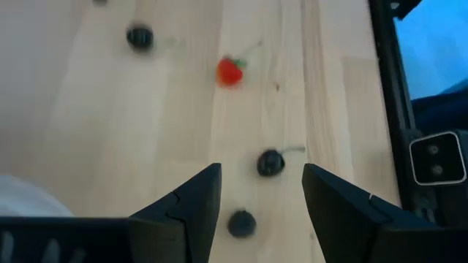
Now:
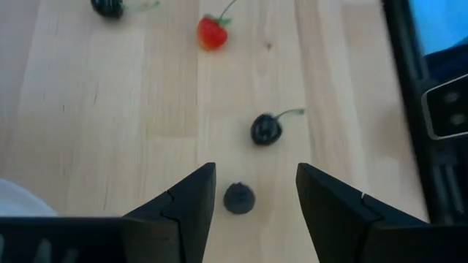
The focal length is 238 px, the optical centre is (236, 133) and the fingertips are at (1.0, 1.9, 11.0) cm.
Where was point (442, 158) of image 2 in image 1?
[423, 201]
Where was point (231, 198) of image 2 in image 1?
[234, 224]
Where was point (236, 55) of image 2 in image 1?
[248, 93]
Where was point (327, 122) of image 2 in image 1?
[325, 161]
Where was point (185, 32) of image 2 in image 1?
[205, 68]
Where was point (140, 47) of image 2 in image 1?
[165, 78]
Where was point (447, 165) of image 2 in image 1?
[428, 208]
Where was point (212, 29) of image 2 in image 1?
[230, 68]
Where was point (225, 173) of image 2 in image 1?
[230, 200]
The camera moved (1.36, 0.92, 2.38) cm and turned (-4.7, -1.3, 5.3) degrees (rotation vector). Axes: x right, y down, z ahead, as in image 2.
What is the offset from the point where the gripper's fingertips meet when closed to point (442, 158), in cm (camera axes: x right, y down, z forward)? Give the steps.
Match in image 1: (423, 201)
Lens distortion: small
Corrected for the turn = (423, 201) rotated by (4.7, 1.3, -5.3) degrees = (433, 164)
Parallax in x = 433 - 442 = -9 px, too small to triangulate
Depth ≈ 18.9 cm
Right of the camera ≈ 16.6 cm
Down from the camera ≈ 2.0 cm
From the fingertips = (right, down, depth) - fingertips = (16.6, 2.0, 18.9) - (1.0, 1.9, 11.0) = (15.6, 0.1, 7.9) cm
Between the fingers? no
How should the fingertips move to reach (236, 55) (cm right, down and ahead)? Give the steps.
Match in image 1: (248, 93)
Lens distortion: small
Corrected for the turn = (248, 93) rotated by (4.7, 1.3, -5.3) degrees = (249, 71)
Parallax in y = 71 - 55 = 16 px
Pixels from centre = 71 - 133 = -62 px
Depth = (focal length × move down - pixels from centre × move ahead) / parallax = (238 × 0.92 - (-62) × 2.38) / 16 = (218.96 - (-147.56)) / 16 = 366.52 / 16 = 22.9 cm
Right of the camera = (x - centre x) × depth / focal length = (236 - 236) × 22.9 / 238 = 0.0 cm
Down from the camera = (y - centre y) × depth / focal length = (55 - 133) × 22.9 / 238 = -7.5 cm
From the fingertips = (right, down, depth) - fingertips = (0.0, -7.5, 22.9) - (1.0, 1.9, 11.0) = (-1.0, -9.4, 11.9) cm
Between the fingers? no
